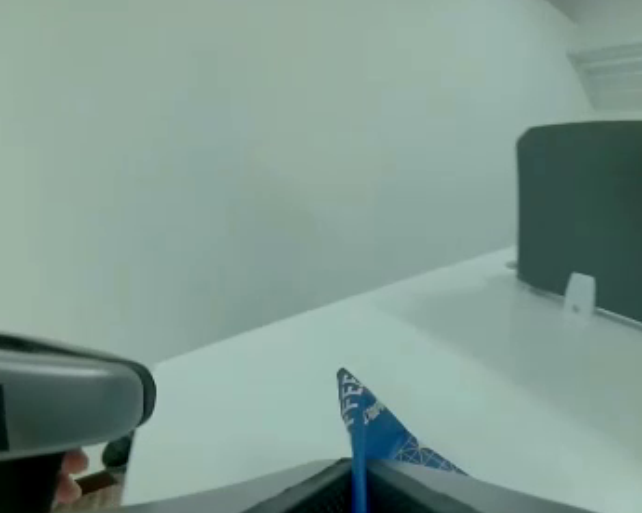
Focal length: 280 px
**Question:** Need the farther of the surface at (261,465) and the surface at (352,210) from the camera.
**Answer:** The surface at (352,210)

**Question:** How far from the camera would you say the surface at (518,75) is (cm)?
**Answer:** 145.4 centimeters

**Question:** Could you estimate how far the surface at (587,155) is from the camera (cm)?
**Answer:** 25.4 centimeters

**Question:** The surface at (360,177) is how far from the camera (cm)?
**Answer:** 119.0 centimeters

